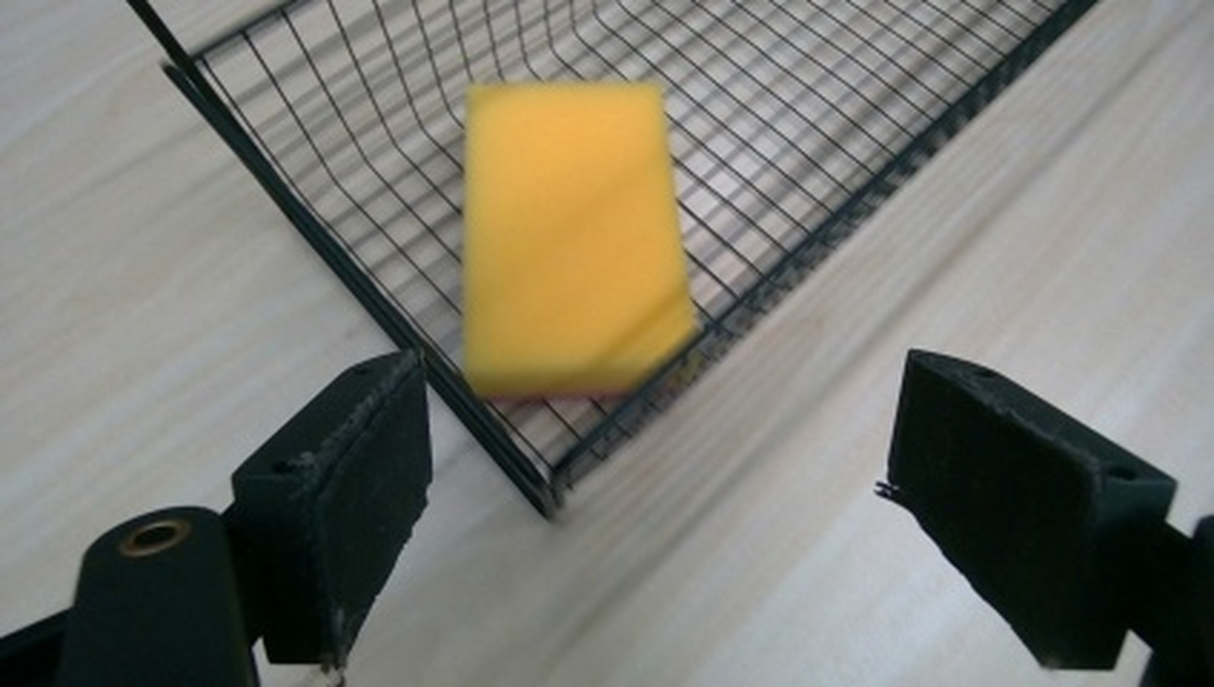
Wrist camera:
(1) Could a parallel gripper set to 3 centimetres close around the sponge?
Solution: no
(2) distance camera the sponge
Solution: 19 centimetres
